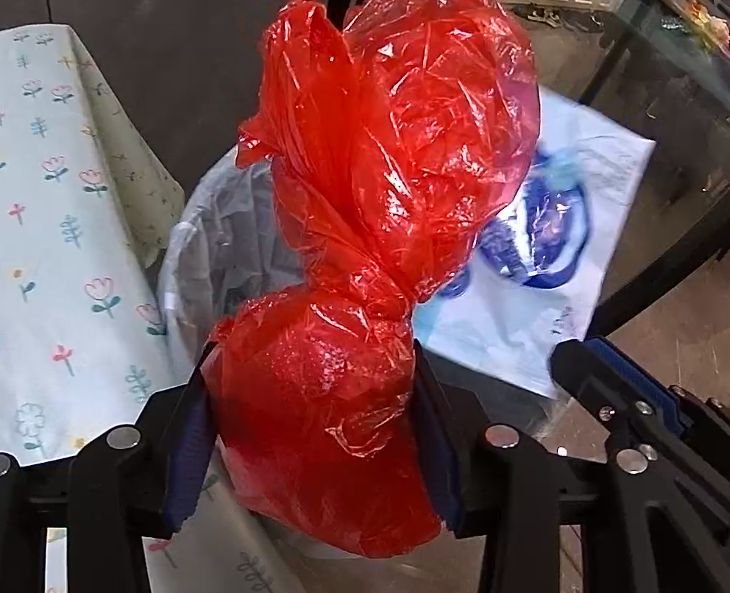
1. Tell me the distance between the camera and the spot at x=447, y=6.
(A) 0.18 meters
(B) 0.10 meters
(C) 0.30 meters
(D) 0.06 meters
(B)
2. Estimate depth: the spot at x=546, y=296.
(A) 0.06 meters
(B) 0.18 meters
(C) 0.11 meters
(B)
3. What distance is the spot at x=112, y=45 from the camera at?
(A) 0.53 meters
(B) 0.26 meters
(A)
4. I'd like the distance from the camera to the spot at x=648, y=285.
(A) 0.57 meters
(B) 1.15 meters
(A)
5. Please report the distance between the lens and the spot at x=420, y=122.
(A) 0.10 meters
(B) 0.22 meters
(A)
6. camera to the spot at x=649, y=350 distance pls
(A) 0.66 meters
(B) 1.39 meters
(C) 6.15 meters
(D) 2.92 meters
(B)
